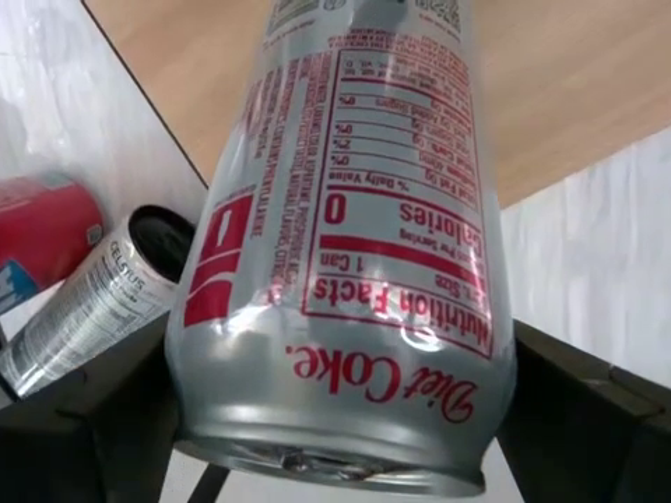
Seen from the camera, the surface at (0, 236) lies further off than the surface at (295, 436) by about 12 cm.
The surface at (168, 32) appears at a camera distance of 19 cm.
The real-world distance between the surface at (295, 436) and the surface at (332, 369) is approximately 1 cm.
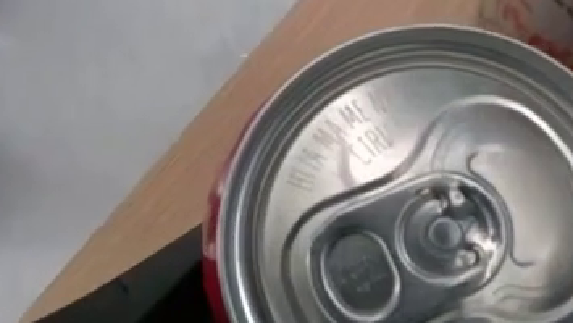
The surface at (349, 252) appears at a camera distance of 6 cm.
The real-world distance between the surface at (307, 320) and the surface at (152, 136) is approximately 20 cm.
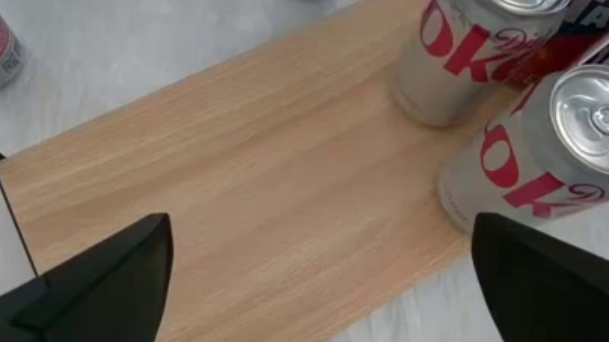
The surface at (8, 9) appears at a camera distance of 38 cm.
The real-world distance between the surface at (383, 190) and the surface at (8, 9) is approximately 33 cm.
